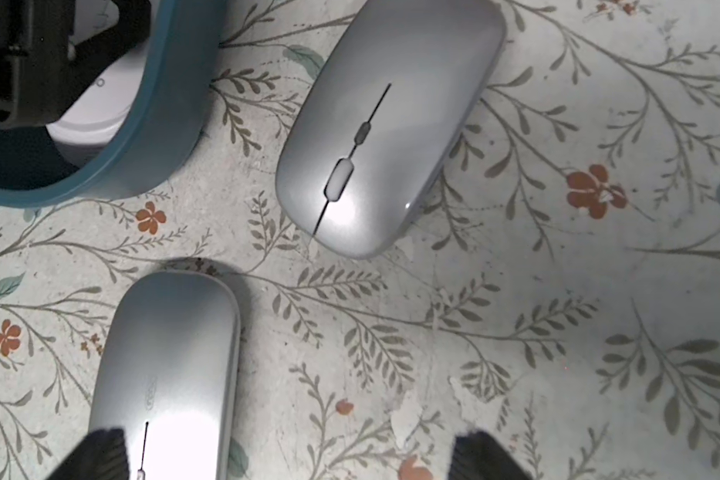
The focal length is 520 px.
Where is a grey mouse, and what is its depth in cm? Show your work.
Position in the image: (400, 83)
Edges: (318, 75), (451, 144)
Apparent size = √((451 − 318)² + (144 − 75)²) = 150 px
True size ≈ 5.6 cm
Distance = focal length × true size ÷ apparent size = 520 × 5.6 ÷ 150 = 19.4 cm
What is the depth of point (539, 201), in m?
0.20
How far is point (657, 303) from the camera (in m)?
0.18
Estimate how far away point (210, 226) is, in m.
0.23
